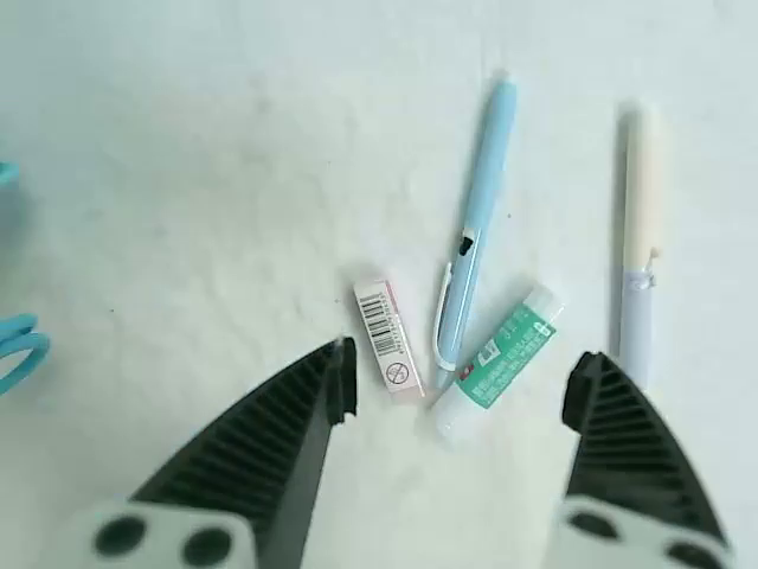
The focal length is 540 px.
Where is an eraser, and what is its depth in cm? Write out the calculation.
Pixel: (387, 338)
Edge pixels: (369, 281), (405, 390)
Apparent size = sqrt((405 - 369)^2 + (390 - 281)^2) = 115 px
Actual size ≈ 5.6 cm
Depth = focal length * actual size / apparent size = 540 * 5.6 / 115 = 26.3 cm
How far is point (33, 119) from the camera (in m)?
0.246
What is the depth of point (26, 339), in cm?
25.0
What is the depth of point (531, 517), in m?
0.271
